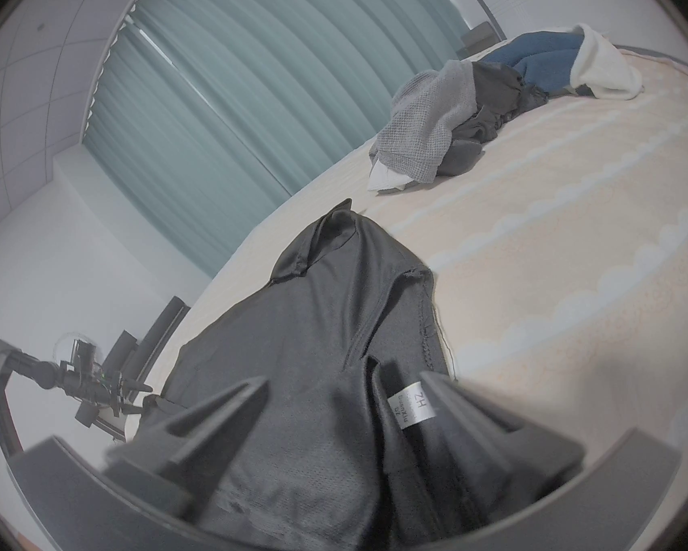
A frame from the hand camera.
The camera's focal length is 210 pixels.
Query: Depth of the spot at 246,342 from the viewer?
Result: ~25.0 centimeters
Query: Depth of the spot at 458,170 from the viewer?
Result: ~20.8 centimeters
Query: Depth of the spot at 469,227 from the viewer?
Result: ~14.9 centimeters
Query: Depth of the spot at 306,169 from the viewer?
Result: ~142.7 centimeters
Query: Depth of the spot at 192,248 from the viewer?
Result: ~208.5 centimeters
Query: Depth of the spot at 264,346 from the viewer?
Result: ~21.5 centimeters
